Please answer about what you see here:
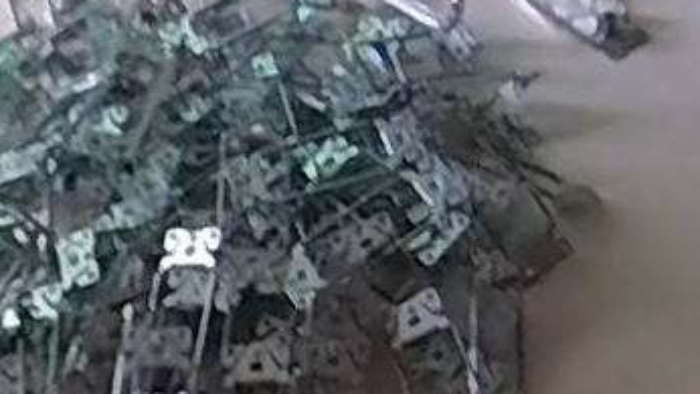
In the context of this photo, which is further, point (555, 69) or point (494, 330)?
point (555, 69)

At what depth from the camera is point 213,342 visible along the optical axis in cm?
60.5

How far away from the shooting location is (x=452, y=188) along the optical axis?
613 mm

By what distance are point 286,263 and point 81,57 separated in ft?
0.76

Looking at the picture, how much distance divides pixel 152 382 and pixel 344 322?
0.10m

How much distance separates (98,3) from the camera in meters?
0.80

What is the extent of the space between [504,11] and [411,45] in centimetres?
7.1

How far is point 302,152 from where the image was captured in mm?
651

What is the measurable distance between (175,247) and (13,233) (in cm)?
8.5

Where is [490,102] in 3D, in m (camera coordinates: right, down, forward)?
(0.086, -0.058, 0.716)

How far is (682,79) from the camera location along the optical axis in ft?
2.38

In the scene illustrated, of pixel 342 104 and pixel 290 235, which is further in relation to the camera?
pixel 342 104

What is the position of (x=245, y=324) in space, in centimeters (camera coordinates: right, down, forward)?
(-5.4, 6.7, 62.4)

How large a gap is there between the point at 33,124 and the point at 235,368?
0.755 ft

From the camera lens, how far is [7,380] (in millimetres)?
598

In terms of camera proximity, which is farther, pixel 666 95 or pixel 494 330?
pixel 666 95

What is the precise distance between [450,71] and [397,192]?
13.3cm

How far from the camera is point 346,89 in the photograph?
70.5cm

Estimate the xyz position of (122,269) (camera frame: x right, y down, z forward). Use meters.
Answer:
(-0.124, 0.040, 0.658)

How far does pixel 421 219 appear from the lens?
2.039 feet

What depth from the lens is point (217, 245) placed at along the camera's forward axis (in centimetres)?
60.8
